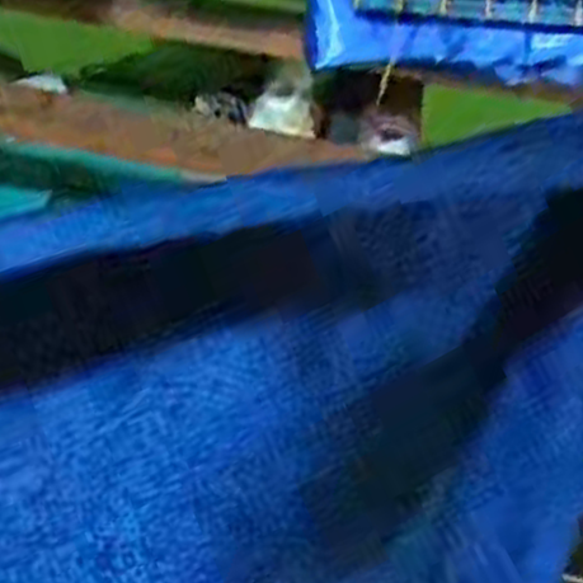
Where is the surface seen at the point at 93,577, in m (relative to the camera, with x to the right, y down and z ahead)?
(-0.121, 0.175, 0.603)

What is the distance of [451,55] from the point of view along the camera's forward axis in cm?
53.8

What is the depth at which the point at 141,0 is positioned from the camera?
0.947 metres

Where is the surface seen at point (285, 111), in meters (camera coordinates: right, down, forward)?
(-0.005, -0.170, 0.974)

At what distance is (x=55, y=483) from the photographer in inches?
24.33

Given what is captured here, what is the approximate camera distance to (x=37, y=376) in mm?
624

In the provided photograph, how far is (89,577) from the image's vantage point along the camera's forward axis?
604 mm

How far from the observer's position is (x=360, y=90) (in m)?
0.971

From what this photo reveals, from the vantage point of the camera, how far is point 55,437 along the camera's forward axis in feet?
2.043

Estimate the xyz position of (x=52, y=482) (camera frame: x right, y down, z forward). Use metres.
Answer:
(-0.148, 0.119, 0.618)

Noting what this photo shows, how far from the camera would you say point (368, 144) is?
978mm

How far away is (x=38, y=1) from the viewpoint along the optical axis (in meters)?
0.961
